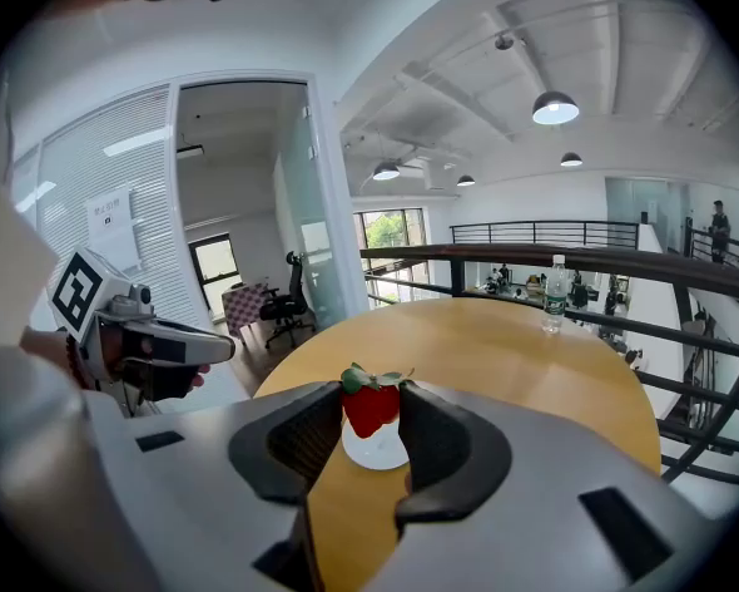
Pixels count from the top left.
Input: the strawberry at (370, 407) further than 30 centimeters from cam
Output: no
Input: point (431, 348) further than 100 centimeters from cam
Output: no
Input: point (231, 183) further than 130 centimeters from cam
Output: yes
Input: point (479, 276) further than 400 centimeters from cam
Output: yes
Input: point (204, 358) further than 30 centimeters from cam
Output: no
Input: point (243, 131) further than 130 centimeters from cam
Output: yes
